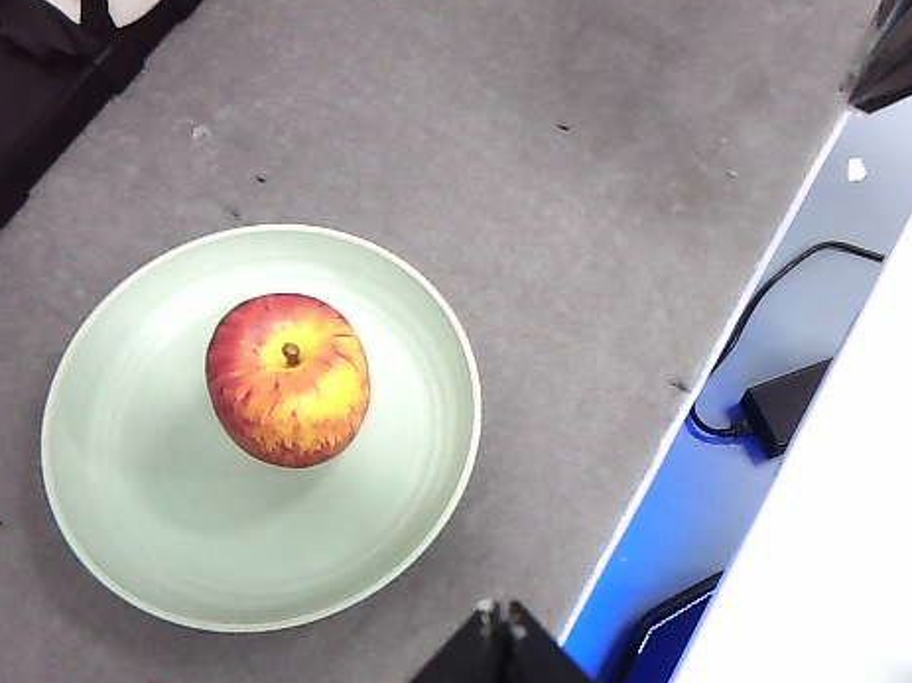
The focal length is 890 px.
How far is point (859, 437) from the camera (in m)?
0.427
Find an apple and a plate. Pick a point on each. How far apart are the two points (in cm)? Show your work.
Apple: pixel (286, 367), depth: about 37.0 cm
Plate: pixel (213, 538), depth: about 41.4 cm
Difference across the image: about 8.7 cm
Depth difference = 41.4 - 37.0 = 4.4 cm
Total distance = sqrt(difference across the image^2 + depth difference^2) = sqrt(8.7^2 + 4.4^2) = 9.7 cm
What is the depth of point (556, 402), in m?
0.441
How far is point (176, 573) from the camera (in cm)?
40.1
